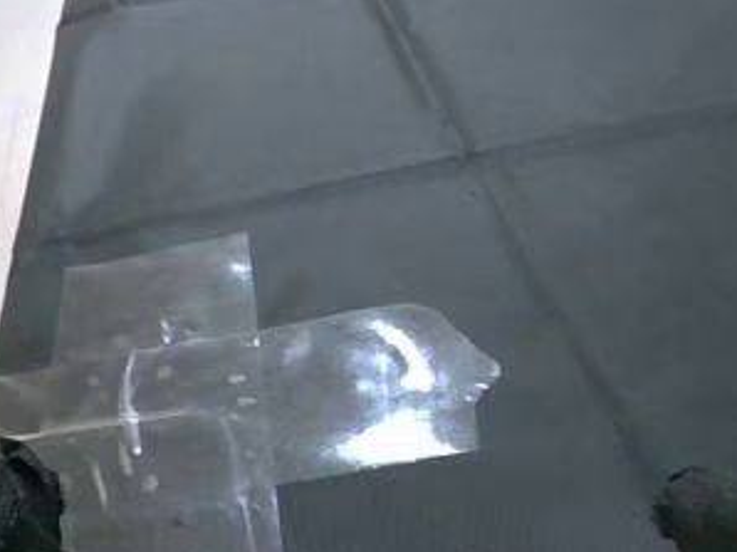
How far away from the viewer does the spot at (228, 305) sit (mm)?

298

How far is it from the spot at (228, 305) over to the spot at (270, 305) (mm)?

13

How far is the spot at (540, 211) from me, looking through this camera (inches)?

12.2

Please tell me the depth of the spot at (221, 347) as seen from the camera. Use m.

0.281

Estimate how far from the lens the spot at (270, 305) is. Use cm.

29.6

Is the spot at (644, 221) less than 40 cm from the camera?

Yes

